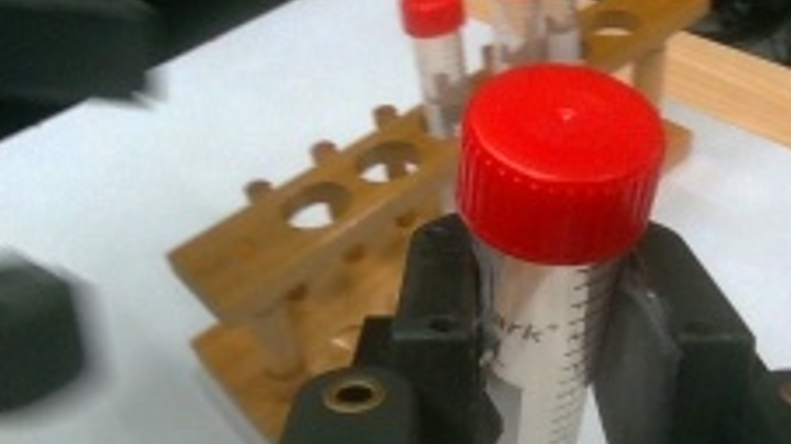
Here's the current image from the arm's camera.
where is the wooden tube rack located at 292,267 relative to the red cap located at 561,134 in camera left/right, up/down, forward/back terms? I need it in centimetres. left: 5.9, then down: 1.8, then forward: 16.3
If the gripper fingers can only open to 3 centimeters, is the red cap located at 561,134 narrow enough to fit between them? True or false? true
